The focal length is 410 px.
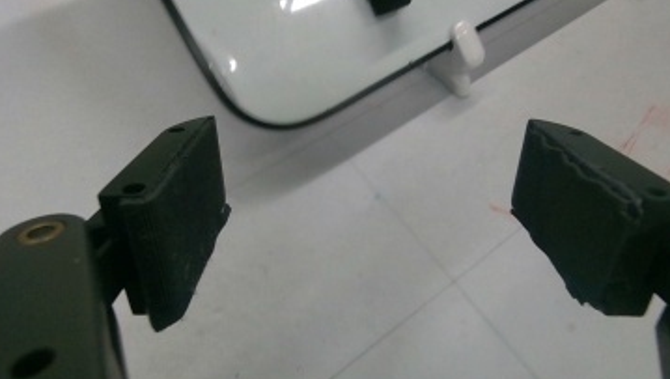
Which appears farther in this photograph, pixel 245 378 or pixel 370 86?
pixel 370 86

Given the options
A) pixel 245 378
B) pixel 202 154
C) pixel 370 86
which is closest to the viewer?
pixel 202 154

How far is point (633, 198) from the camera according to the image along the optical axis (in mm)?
71

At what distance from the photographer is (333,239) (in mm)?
177

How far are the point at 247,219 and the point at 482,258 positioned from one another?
0.341ft

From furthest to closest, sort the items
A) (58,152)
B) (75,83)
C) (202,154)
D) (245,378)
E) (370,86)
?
(75,83)
(58,152)
(370,86)
(245,378)
(202,154)

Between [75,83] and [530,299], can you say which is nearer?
[530,299]

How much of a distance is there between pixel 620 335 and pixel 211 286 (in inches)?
6.44

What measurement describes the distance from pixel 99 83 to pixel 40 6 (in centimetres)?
8.5

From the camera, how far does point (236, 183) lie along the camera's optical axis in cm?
19.3

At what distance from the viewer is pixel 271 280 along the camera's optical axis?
169mm

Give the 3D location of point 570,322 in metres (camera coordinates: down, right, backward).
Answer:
(0.053, 0.094, -0.159)

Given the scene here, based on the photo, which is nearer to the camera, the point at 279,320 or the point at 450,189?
the point at 279,320

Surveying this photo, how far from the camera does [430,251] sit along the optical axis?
174 millimetres

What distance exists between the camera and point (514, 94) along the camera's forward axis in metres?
0.216

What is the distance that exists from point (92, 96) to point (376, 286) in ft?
0.597

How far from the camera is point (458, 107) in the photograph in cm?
21.2

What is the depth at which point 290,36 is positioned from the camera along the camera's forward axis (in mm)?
164

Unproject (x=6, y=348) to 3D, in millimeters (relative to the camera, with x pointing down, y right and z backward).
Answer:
(20, -40, -51)

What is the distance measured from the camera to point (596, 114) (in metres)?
0.209

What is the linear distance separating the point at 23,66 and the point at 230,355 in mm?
205

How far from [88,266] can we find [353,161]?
14.3 centimetres

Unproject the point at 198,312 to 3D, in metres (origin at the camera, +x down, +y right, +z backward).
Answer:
(0.049, -0.054, -0.163)
